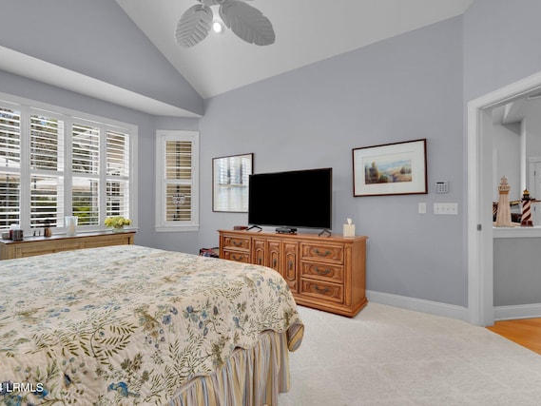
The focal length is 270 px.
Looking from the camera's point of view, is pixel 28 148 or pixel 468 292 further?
pixel 28 148

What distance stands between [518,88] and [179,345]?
2972 mm

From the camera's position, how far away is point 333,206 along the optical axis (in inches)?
141

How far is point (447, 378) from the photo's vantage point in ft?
5.99

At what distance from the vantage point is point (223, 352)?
1.24 metres

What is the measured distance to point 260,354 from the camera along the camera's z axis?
58.1 inches

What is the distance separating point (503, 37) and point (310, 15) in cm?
191

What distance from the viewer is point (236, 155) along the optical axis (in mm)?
4452

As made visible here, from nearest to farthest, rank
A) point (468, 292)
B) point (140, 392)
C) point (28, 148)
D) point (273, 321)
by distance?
point (140, 392)
point (273, 321)
point (468, 292)
point (28, 148)

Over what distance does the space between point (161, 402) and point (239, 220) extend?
3.48 m

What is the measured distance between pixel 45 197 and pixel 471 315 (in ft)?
17.0

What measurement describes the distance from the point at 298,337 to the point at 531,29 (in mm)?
2856

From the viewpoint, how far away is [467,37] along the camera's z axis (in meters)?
2.72

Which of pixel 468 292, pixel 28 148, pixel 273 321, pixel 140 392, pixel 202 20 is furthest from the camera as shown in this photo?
pixel 28 148

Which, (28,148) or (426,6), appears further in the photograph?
(28,148)

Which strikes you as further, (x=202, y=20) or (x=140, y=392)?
(x=202, y=20)

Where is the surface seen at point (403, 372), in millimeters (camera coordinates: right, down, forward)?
(928, 1179, 1899)

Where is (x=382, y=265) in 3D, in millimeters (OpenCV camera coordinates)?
(1322, 738, 3210)

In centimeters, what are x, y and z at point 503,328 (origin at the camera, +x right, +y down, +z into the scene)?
(222, 120, 259)

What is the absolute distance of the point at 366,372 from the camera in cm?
191

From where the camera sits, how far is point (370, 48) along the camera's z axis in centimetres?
329

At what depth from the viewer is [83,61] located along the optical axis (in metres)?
3.34

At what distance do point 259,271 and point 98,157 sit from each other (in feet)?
12.3
